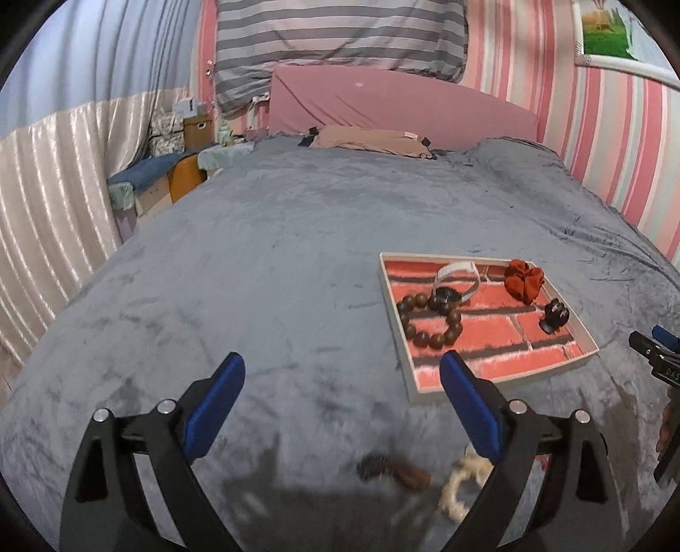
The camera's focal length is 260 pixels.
depth diff the orange-red scrunchie at pixel (524, 278) - the shallow tray at pixel (502, 378):
153 mm
depth diff the tan pillow at pixel (370, 140) - the white-strapped watch at pixel (457, 283):
956 mm
depth diff the bedside stand at pixel (224, 156) - pixel (552, 239):
838 mm
more remote of the blurred brown hair clip at pixel (395, 469) and the grey bedspread at pixel (264, 272):
the grey bedspread
proximity winner pixel (156, 119) vs pixel (455, 184):
pixel (455, 184)
